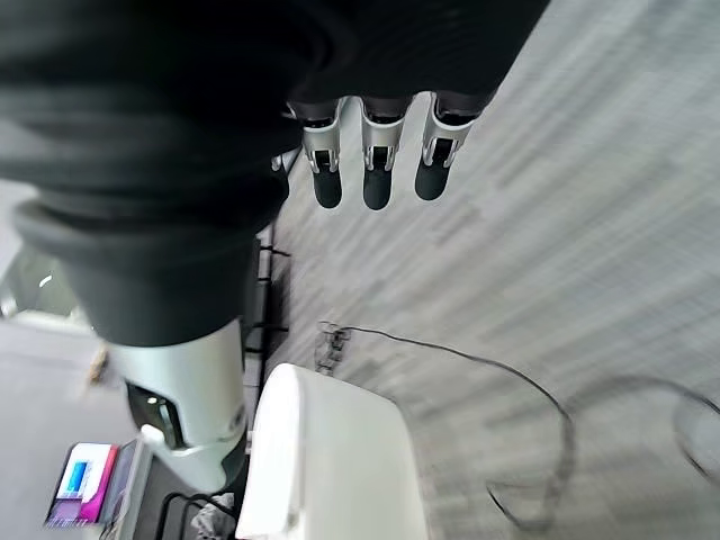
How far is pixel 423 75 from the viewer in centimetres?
8.0

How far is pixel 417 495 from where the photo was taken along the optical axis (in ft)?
3.010

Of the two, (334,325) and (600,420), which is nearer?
(600,420)

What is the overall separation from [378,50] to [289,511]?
0.903 meters

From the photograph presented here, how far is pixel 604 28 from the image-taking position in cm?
82.0

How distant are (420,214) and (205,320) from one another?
1367mm

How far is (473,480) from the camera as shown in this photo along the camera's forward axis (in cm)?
87.0

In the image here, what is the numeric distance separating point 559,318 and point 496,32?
2.731 feet

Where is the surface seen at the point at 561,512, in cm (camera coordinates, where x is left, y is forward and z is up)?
(-42.1, 67.4, -42.9)

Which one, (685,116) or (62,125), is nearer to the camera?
(62,125)

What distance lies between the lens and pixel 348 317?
173.7cm

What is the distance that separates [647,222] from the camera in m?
0.658

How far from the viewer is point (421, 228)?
132.7cm

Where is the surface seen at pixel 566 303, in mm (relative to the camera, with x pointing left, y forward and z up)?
(-484, 764, -34)

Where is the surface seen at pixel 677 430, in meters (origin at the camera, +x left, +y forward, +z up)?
(-0.528, 0.549, -0.224)

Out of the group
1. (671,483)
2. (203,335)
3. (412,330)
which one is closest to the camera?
(203,335)

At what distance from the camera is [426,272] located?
1234mm

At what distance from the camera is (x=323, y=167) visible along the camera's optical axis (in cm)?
16.0

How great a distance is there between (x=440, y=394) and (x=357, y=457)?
31.4cm

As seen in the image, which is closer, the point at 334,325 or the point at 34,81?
the point at 34,81

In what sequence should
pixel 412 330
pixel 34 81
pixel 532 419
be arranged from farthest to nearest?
1. pixel 412 330
2. pixel 532 419
3. pixel 34 81

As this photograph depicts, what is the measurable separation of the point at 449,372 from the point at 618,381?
43.3 centimetres

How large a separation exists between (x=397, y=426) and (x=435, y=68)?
102.8cm
